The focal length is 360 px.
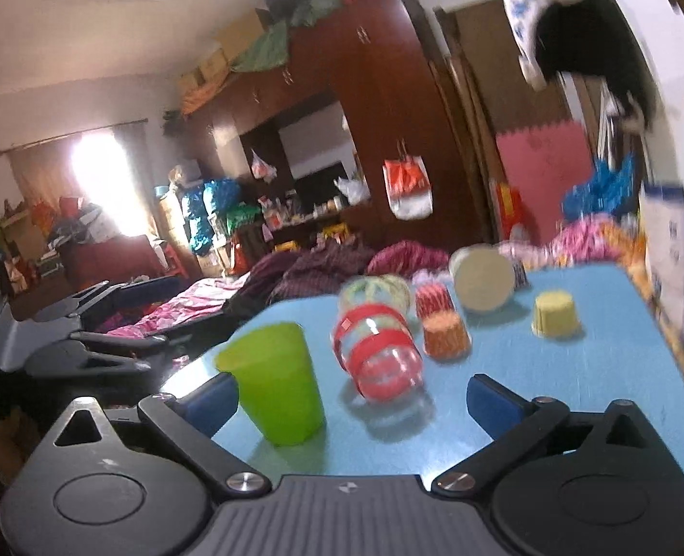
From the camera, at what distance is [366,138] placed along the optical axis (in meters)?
2.631

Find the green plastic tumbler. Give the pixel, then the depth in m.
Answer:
(278, 379), 0.245 m

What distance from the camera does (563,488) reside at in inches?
1.78

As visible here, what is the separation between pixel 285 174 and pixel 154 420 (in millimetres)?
3813

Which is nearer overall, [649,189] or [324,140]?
[649,189]

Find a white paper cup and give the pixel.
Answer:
(484, 280)

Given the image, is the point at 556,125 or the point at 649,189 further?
the point at 556,125

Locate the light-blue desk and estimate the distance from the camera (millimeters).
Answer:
[575,394], 209 millimeters

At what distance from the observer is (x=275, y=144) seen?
3.653 m

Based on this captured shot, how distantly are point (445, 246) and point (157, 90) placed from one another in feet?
12.964

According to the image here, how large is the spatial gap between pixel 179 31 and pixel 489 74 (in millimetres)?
3055

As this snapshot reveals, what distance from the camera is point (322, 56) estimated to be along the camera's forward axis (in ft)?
8.323

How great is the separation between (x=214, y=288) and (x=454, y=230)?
5.722 feet

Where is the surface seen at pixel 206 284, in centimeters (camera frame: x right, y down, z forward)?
(-96.7, 4.2, 243.9)

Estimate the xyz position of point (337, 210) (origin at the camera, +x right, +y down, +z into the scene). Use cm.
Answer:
(-3.9, -58.3, 305.0)

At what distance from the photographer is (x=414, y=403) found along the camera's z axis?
271 millimetres

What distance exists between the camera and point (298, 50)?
261.7 centimetres

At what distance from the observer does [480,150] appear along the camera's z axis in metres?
2.487

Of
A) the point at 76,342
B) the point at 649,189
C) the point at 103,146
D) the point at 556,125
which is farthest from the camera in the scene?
the point at 103,146

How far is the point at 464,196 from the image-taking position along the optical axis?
2.407 metres
